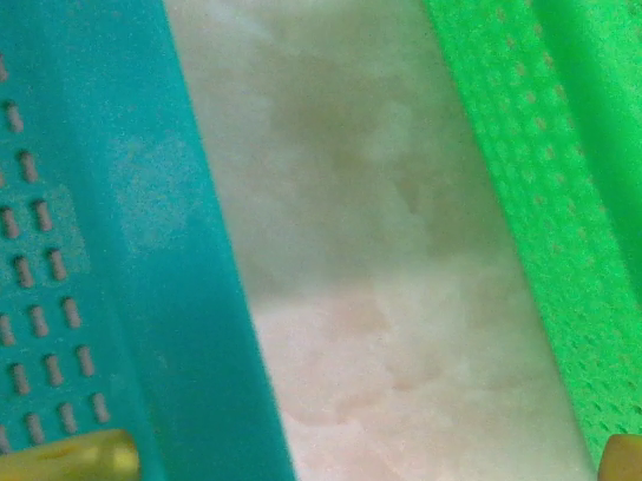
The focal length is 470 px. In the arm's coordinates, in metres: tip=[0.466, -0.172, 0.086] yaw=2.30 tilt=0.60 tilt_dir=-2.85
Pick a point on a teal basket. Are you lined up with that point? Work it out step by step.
Teal basket: pixel (72, 191)
Where the gripper would land if lowered vertically: (314, 403)
Error right in the picture ≈ -0.073 m
Error up in the picture ≈ 0.064 m
Picture right, in the arm's axes = (cos(yaw), sin(yaw)) = (cos(2.30), sin(2.30)) = (-0.666, 0.746)
Picture up, in the arm's axes = (-sin(yaw), cos(yaw)) = (-0.746, -0.666)
Move = error right × picture right + error up × picture up = -0.073 × (-0.666, 0.746) + 0.064 × (-0.746, -0.666) = (0.001, -0.097) m
Goal = tip + move = (0.466, -0.172) + (0.001, -0.097) = (0.467, -0.269) m
Length of the move = √(0.001² + (-0.097)²) = 0.097 m
Lined up (within 0.02 m)? 0.097 ≥ 0.02, so no
